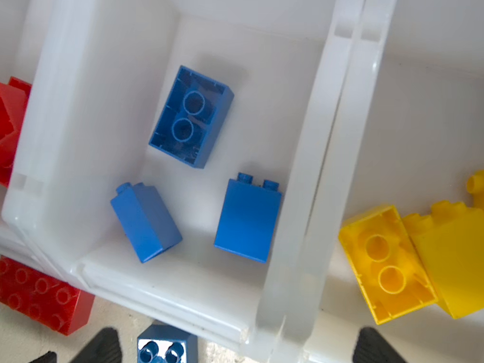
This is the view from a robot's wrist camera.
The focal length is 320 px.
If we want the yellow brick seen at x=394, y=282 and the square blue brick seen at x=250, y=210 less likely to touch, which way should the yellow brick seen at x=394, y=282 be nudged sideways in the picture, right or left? right
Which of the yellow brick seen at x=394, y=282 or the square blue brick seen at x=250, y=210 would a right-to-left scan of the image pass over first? the yellow brick
